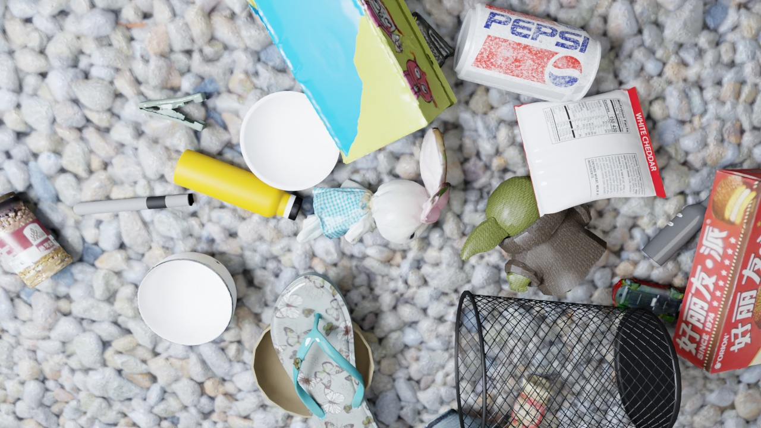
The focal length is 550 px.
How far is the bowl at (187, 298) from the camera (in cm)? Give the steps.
Opposite edges: (137, 298), (236, 298)
Real span ≈ 12.1 cm
Span in the image = 236 − 137 = 99 px
Depth = focal length × real span ÷ span in the image = 550 × 12.1 ÷ 99 = 67.2 cm
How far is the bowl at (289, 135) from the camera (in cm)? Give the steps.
Opposite edges: (259, 99), (313, 186)
Real span ≈ 11.7 cm
Span in the image = √((313 − 259)² + (186 − 99)²) = 102 px
Depth = focal length × real span ÷ span in the image = 550 × 11.7 ÷ 102 = 63.1 cm
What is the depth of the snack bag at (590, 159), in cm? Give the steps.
Opposite edges: (526, 161), (651, 142)
Real span ≈ 13.9 cm
Span in the image = √((651 − 526)² + (161 − 142)²) = 126 px
Depth = focal length × real span ÷ span in the image = 550 × 13.9 ÷ 126 = 60.7 cm
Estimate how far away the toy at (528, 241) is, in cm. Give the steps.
Opposite edges: (488, 198), (599, 260)
Real span ≈ 14.8 cm
Span in the image = √((599 − 488)² + (260 − 198)²) = 127 px
Depth = focal length × real span ÷ span in the image = 550 × 14.8 ÷ 127 = 64.1 cm
